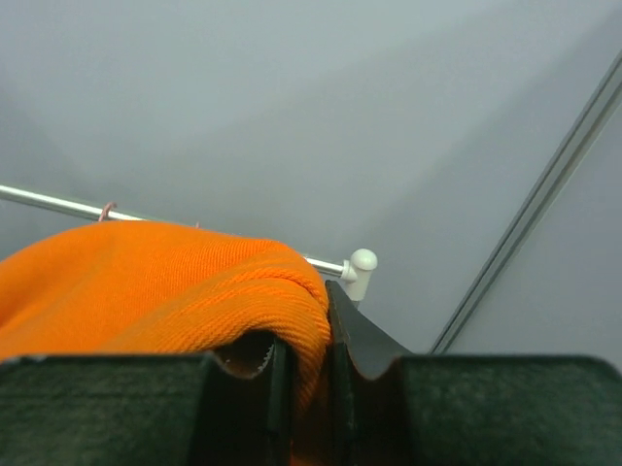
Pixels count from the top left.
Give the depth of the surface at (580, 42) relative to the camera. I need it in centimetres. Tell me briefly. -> From the viewpoint of this photo, the surface at (580, 42) is 55.8 centimetres away.
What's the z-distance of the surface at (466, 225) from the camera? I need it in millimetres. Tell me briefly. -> In this image, the depth of the surface at (466, 225) is roughly 738 millimetres.
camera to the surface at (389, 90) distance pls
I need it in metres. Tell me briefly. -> From the lens, the surface at (389, 90) is about 0.597 metres away.
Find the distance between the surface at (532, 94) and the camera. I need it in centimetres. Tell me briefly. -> The z-distance from the camera to the surface at (532, 94) is 60.0 centimetres.
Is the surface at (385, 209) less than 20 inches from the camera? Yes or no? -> No
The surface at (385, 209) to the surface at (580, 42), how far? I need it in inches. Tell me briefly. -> Going straight from the surface at (385, 209) to the surface at (580, 42) covers 15.3 inches.
